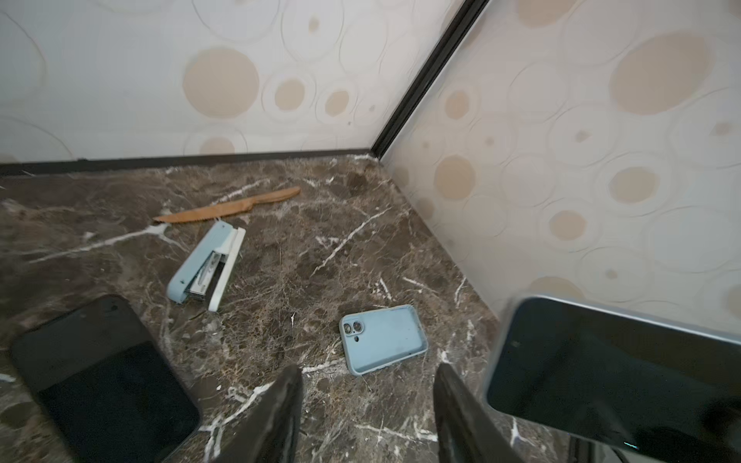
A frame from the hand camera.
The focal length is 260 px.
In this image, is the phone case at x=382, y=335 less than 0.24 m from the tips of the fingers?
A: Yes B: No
B
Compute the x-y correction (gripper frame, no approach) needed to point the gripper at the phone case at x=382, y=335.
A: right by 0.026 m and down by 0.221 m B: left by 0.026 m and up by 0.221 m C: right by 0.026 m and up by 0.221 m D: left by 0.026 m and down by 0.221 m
A
